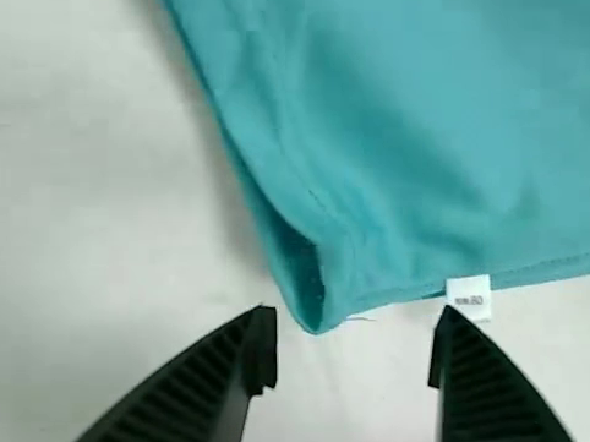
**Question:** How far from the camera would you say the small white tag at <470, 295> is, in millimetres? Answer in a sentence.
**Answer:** The camera is 188 millimeters from the small white tag at <470, 295>.

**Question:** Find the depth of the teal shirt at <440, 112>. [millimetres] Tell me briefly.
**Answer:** Looks like 165 millimeters.

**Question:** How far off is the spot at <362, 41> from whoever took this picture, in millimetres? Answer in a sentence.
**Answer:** I'd say 157 millimeters.

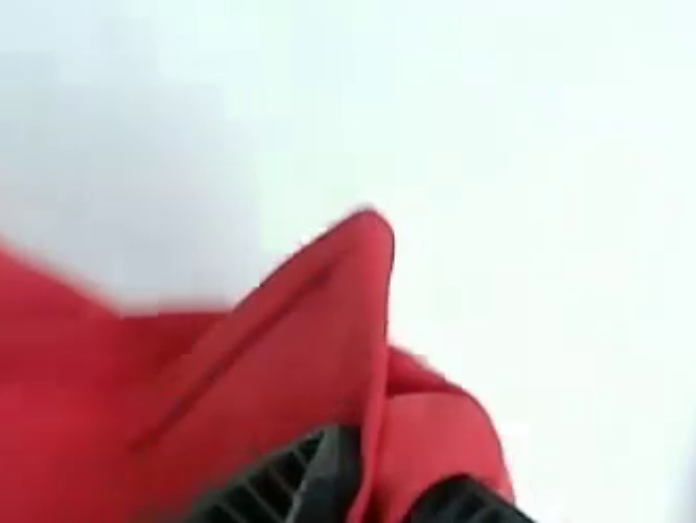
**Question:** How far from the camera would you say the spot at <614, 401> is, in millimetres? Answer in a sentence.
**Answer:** The camera is 323 millimeters from the spot at <614, 401>.

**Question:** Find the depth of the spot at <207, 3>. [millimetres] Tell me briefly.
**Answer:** Looks like 382 millimeters.

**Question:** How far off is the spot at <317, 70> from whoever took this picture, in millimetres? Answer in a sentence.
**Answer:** I'd say 372 millimeters.

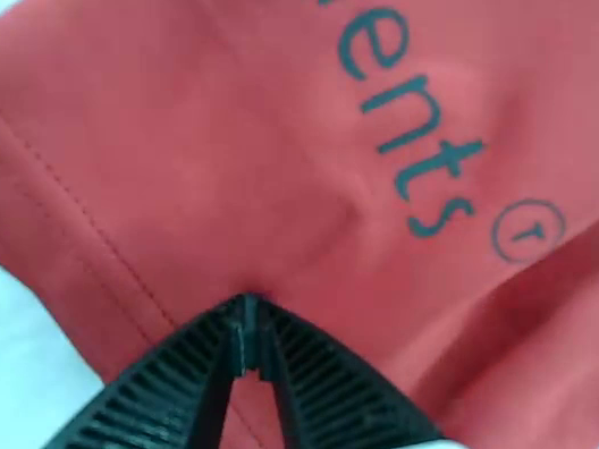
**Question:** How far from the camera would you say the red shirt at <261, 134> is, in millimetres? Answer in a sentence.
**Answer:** The camera is 114 millimeters from the red shirt at <261, 134>.

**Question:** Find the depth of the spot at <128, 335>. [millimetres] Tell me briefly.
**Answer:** Looks like 121 millimeters.

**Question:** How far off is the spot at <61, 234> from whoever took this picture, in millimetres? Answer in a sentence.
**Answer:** I'd say 112 millimeters.

